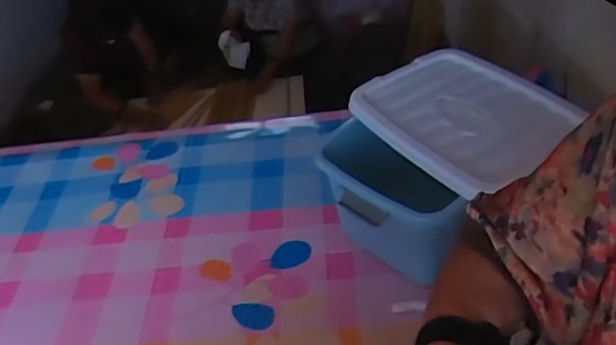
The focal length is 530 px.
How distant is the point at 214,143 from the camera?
128.3cm

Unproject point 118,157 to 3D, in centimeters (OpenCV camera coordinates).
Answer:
(-46.8, -3.6, 130.0)

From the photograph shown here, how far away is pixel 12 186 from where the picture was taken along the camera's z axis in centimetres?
126.3

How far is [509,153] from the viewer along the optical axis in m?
0.854

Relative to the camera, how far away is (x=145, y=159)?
50.57 inches

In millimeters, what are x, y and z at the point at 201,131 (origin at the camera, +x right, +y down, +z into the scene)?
(-264, -101, 1299)

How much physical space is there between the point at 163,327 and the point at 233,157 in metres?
0.438

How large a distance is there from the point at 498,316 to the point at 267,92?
1.806 m

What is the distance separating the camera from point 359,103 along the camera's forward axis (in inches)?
38.10

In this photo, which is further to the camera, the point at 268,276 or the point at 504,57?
the point at 504,57

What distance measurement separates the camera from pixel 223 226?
112.2 cm

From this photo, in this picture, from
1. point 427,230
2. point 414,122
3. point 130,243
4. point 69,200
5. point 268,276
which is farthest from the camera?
point 69,200

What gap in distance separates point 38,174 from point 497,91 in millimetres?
1068

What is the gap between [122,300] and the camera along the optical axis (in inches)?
41.37

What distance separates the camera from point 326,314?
96.2 cm

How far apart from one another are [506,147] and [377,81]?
273 millimetres

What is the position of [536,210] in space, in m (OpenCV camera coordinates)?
(0.149, 0.025, 0.342)

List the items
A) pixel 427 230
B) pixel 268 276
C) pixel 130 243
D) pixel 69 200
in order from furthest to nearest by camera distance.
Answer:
pixel 69 200, pixel 130 243, pixel 268 276, pixel 427 230

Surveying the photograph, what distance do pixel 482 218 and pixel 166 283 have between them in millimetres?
792

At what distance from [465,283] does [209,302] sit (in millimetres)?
717

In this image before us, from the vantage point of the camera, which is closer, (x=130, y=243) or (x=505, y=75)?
(x=505, y=75)

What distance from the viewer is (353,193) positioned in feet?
2.909

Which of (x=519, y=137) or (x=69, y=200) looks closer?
(x=519, y=137)
